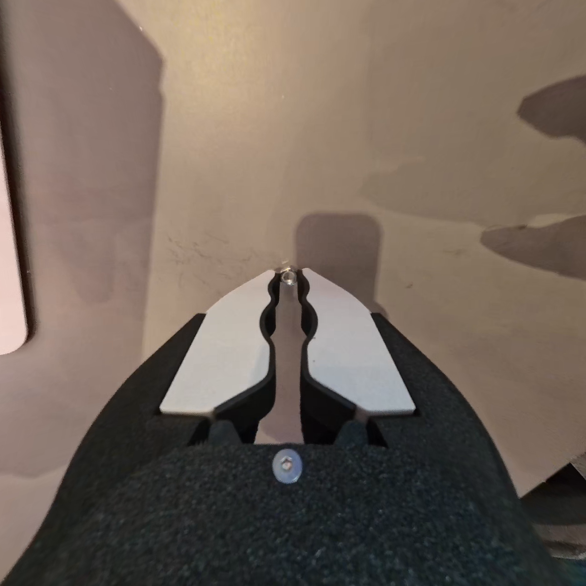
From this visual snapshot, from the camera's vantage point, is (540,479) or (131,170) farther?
(540,479)

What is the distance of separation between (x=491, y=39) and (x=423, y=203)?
0.068 meters

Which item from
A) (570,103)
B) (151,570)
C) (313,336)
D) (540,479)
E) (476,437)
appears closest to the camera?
(151,570)

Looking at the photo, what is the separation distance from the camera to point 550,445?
0.804ft

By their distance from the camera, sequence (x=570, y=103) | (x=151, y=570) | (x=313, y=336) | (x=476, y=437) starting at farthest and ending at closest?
(x=570, y=103), (x=313, y=336), (x=476, y=437), (x=151, y=570)

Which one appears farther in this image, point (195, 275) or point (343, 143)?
point (195, 275)

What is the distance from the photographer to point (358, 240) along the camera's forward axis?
5.68 inches

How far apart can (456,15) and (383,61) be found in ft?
0.103

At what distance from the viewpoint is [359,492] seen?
46 mm

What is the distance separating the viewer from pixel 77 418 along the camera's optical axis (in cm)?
19.8

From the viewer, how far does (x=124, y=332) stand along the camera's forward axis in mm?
165

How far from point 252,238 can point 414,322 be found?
0.121 meters

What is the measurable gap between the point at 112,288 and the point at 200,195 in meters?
0.080

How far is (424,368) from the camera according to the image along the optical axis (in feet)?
0.242

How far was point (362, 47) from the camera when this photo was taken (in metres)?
0.106

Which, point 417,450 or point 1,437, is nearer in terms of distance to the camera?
point 417,450

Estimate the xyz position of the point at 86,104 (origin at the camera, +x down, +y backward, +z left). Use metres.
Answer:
(-0.083, -0.110, 0.091)

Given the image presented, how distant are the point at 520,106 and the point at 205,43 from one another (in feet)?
0.472

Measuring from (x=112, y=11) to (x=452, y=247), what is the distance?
191mm

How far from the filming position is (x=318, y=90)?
11.2 cm

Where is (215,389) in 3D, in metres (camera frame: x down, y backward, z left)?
(0.026, -0.067, 0.021)

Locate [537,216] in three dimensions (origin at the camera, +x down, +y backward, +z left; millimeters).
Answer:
(-43, -142, -138)

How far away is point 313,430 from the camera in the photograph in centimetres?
21.4
